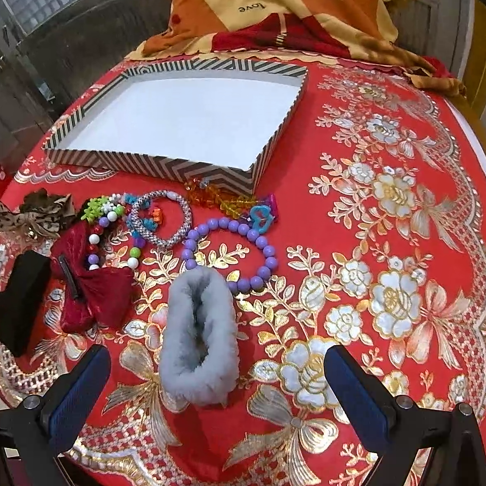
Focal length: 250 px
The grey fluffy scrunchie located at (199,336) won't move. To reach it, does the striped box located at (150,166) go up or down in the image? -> down
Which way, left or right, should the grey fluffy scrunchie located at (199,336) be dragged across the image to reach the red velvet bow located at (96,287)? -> left
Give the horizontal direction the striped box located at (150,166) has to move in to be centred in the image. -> right
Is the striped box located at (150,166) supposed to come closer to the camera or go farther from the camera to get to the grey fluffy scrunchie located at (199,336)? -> closer
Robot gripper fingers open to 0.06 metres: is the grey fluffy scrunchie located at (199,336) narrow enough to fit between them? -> yes
